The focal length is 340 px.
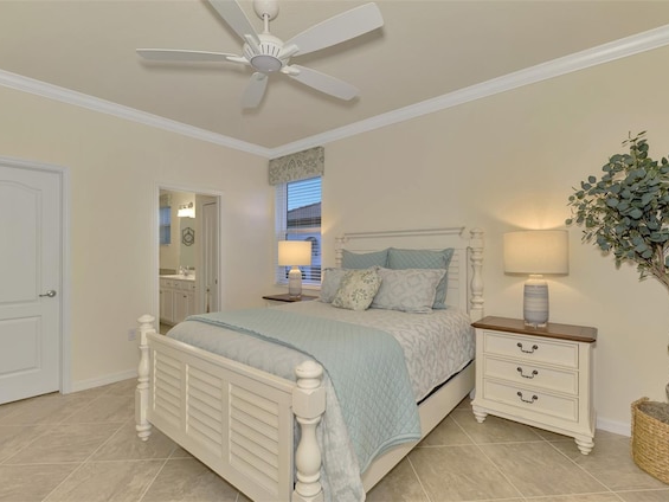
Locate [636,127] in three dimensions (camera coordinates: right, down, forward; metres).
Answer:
(2.07, -0.85, 2.41)

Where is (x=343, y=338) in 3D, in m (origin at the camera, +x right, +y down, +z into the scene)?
(0.05, 0.46, 1.83)

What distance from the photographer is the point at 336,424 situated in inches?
55.8

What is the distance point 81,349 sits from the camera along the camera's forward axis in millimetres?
3100

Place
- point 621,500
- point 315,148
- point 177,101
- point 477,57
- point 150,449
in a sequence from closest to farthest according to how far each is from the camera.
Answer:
point 621,500 < point 150,449 < point 477,57 < point 177,101 < point 315,148

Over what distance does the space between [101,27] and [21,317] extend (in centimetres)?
242

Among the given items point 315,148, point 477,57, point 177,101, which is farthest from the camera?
point 315,148

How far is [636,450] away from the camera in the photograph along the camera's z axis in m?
2.04

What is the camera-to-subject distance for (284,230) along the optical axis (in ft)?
15.5

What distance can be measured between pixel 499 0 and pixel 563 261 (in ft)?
5.48

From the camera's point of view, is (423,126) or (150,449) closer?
(150,449)

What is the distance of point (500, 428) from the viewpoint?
8.20ft

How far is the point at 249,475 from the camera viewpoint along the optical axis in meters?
1.57

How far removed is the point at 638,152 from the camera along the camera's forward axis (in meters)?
2.11

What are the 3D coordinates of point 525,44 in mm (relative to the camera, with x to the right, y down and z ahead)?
(1326, -1441, 2425)

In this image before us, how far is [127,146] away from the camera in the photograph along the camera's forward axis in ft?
11.2

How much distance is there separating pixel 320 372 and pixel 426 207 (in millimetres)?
2405

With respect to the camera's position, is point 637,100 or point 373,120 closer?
point 637,100

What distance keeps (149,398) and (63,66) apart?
2578 millimetres

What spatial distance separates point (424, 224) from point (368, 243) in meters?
0.64

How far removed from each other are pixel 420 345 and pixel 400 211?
5.65 ft

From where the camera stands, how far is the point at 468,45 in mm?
2415

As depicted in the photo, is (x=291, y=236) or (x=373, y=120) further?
(x=291, y=236)
